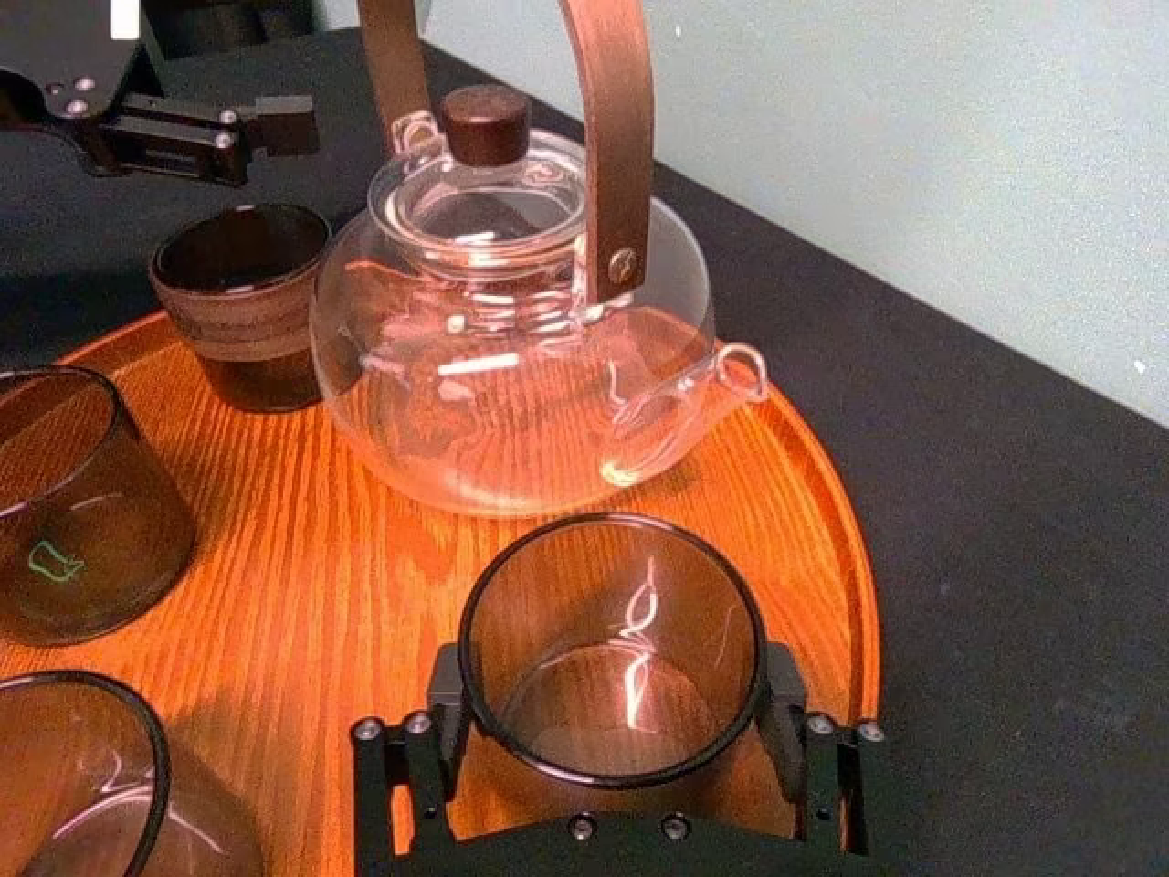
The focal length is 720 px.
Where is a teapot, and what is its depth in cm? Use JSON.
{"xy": [521, 360], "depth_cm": 21.0}
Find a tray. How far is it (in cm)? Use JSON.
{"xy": [305, 620], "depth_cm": 22.7}
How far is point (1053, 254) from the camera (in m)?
0.299
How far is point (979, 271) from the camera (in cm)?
32.8
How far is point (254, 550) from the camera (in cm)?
24.7
